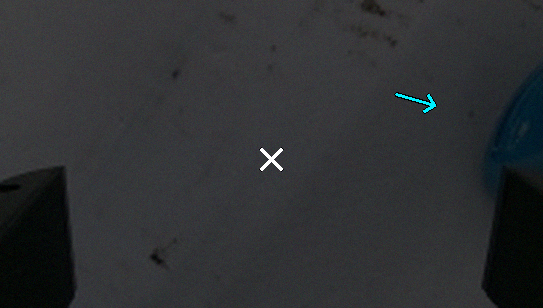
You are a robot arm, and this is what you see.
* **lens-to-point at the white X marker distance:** 239 mm.
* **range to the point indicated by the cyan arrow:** 245 mm.
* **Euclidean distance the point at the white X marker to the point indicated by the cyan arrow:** 70 mm.
